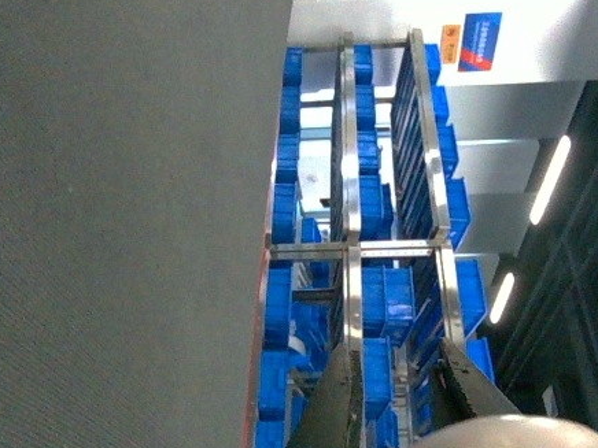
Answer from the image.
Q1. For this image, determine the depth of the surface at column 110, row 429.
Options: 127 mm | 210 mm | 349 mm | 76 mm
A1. 349 mm

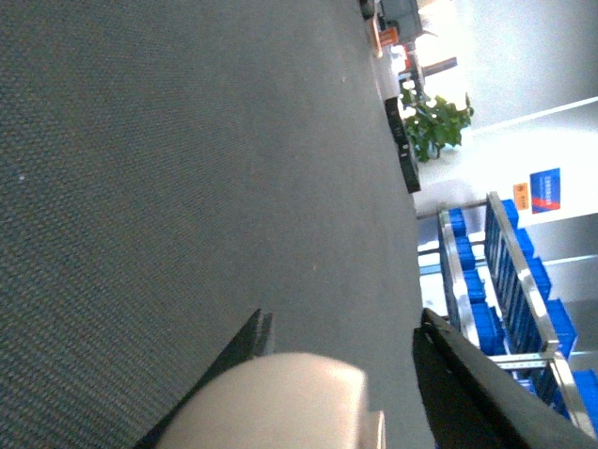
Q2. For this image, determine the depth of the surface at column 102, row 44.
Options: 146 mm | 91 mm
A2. 146 mm

